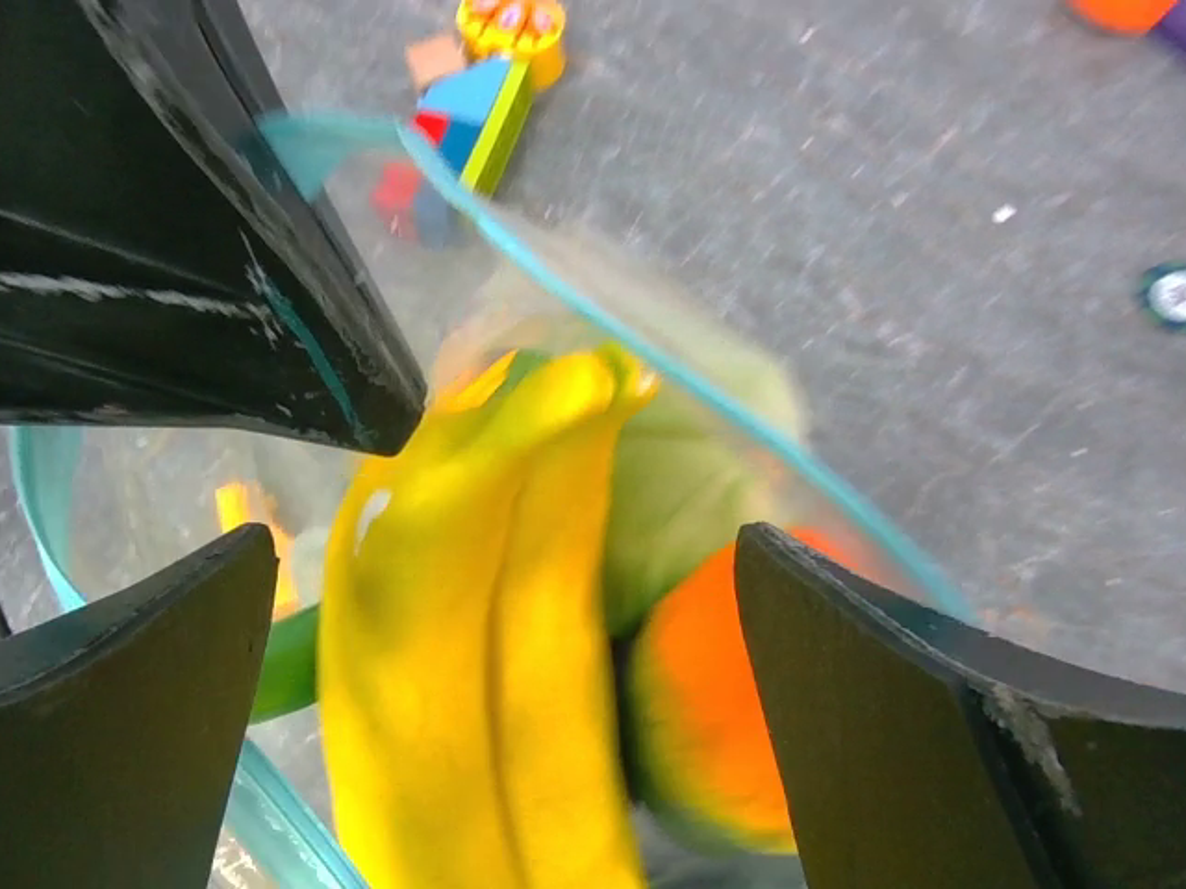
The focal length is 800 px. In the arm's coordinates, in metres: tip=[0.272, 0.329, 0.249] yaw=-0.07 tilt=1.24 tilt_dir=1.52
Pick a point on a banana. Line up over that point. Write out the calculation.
Banana: at (473, 630)
Going straight down, the gripper lands at: (511, 563)
Offset right in the image: about -0.008 m
Offset up in the image: about -0.014 m
Image right, in the arm's axes = (cos(yaw), sin(yaw)) = (cos(-0.07), sin(-0.07)) = (0.998, -0.070)
Image up, in the arm's axes = (-sin(yaw), cos(yaw)) = (0.070, 0.998)
Move = offset right * image right + offset up * image up = -0.008 * (0.998, -0.070) + (-0.014) * (0.070, 0.998) = (-0.009, -0.013) m
Goal = tip + move = (0.272, 0.329) + (-0.009, -0.013) = (0.263, 0.316) m
Length of the move = sqrt((-0.009)^2 + (-0.013)^2) = 0.016 m
Lined up before moving (within 0.02 m)? 0.016 < 0.02, so yes
